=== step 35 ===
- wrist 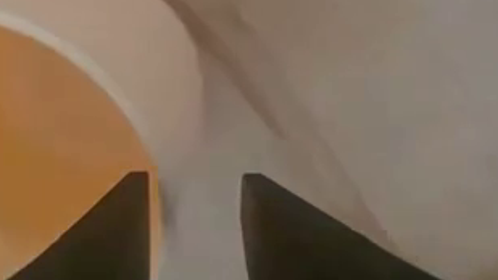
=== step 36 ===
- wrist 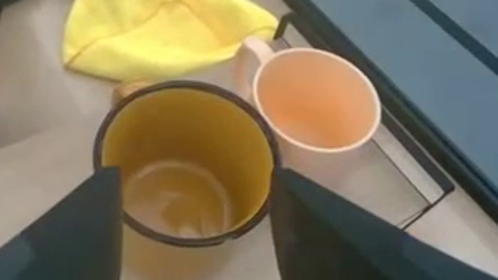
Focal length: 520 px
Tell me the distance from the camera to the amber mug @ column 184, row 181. 0.403 m
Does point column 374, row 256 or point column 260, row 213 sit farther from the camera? point column 260, row 213
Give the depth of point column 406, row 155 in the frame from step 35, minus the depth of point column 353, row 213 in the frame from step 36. 0.113 m
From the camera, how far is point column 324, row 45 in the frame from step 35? 0.184 m
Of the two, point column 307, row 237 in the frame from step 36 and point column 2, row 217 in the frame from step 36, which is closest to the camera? point column 307, row 237 in the frame from step 36
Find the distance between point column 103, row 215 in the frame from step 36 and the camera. 0.079 m
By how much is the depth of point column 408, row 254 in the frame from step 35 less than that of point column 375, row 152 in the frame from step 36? 0.243 m
